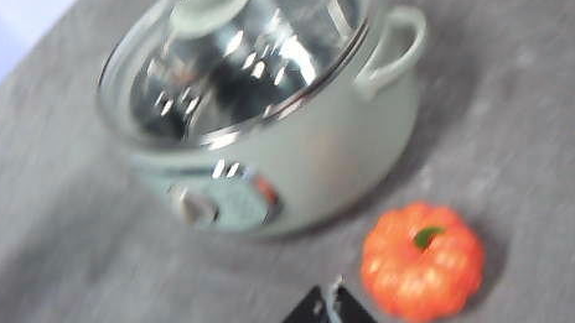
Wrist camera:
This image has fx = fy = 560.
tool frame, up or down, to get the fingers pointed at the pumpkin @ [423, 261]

down

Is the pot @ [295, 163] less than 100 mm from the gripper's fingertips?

nope

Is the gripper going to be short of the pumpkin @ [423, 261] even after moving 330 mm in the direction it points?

nope

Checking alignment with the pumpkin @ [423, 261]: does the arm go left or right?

right

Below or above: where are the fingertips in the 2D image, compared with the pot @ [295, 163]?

below

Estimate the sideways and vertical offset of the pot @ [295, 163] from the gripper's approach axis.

left by 22 mm; down by 50 mm

